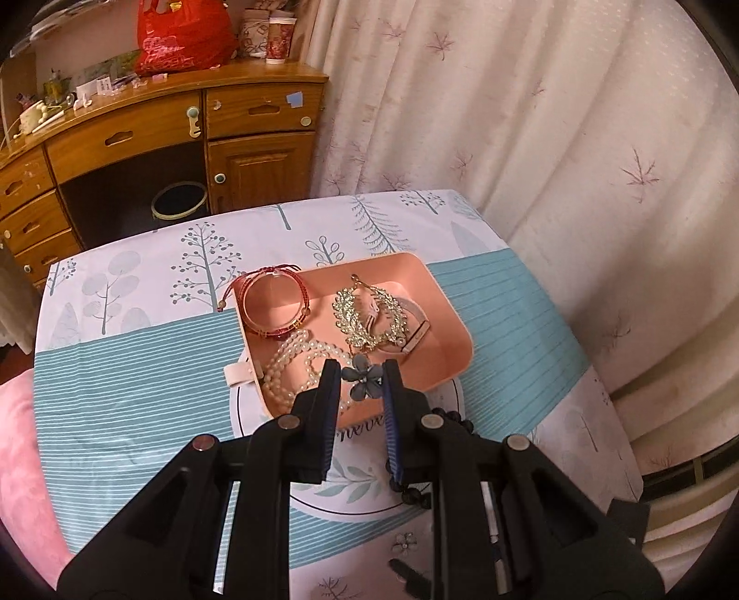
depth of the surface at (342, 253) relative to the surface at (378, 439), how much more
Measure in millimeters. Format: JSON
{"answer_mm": 118}

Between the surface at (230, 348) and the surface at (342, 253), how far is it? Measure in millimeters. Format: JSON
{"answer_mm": 170}

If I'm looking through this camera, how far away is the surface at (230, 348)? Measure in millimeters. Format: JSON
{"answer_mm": 232}

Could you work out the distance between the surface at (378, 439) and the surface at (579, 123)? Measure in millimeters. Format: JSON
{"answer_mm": 474}

